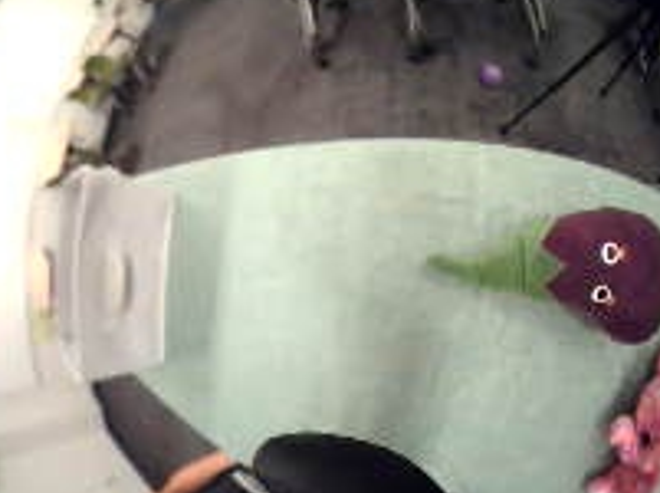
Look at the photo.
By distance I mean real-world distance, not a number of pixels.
[request] How far is point (241,274) to point (129,399)? Reply in plain English.
[reply] approx 8.2 feet
[request] How far apart, point to point, are point (146,119) and point (264,70)? Reply in plain English.
[reply] I'd say 4.3 feet.
[request] Quick check: how far is point (264,123) from point (182,442)? Reply in plain English.
[reply] Looks like 7.2 feet.
[request] is the camera less than 2.8 feet away from point (129,399)
Return a boolean.
[reply] False
